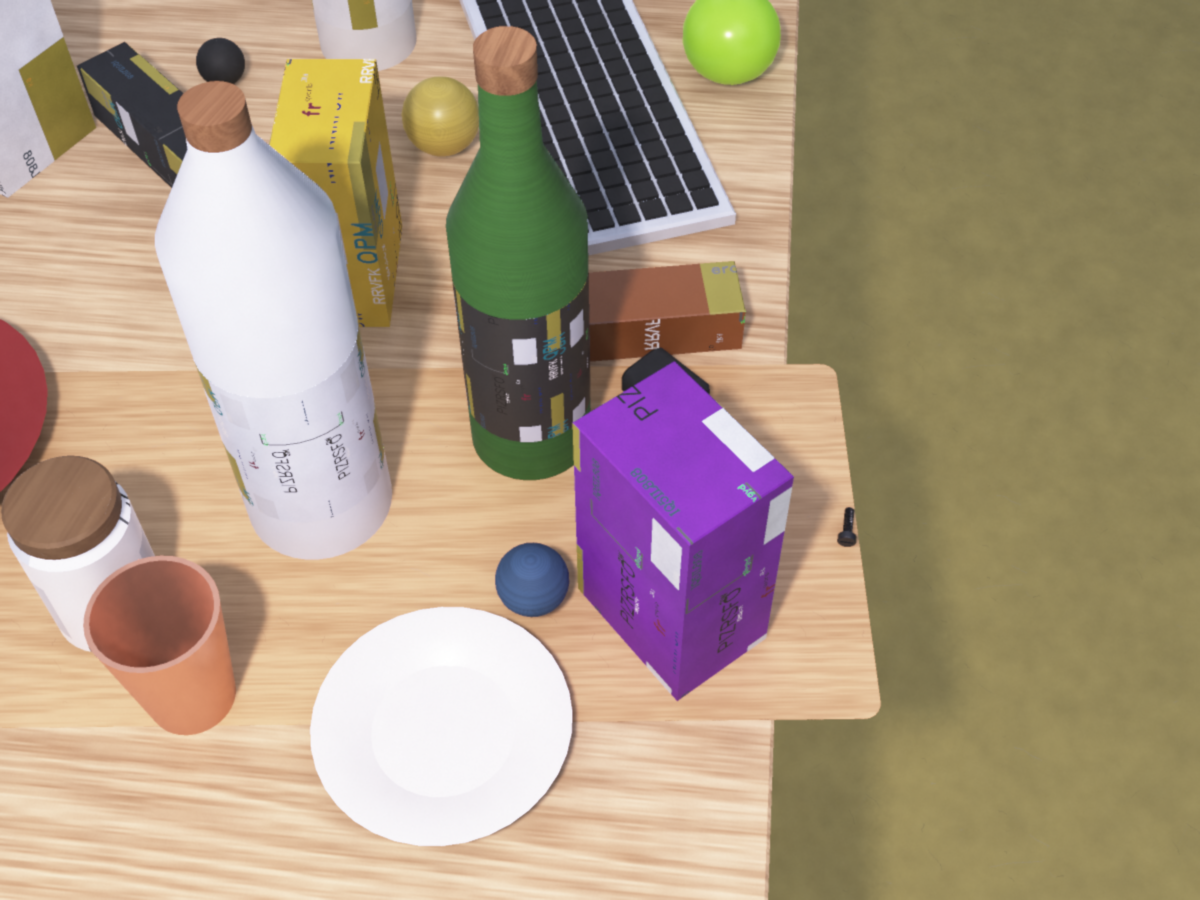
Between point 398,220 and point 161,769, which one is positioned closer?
point 161,769

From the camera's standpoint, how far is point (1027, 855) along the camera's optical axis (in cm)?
161.4

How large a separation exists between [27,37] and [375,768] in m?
0.57

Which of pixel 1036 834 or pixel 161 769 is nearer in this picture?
pixel 161 769

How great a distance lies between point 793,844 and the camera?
1.62 meters

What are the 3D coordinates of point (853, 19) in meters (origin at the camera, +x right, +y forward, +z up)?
(0.422, 2.470, 0.717)

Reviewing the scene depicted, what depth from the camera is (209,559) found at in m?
0.89

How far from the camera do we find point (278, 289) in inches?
27.67

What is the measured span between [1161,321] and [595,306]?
53.90 inches

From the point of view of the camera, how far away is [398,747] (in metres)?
0.81

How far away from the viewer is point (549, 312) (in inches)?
31.49

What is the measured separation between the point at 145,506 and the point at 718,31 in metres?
0.53

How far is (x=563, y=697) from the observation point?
0.81 m

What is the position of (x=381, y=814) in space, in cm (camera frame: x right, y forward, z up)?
(-11.4, 77.7, -19.1)

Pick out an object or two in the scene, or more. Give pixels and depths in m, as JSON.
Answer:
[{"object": "jar", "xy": [71, 534], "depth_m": 0.762}, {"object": "ball", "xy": [220, 61], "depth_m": 1.113}]

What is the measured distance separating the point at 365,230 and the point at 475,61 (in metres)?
0.24

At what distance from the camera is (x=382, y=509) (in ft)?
2.93

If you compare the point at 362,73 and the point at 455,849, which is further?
the point at 362,73
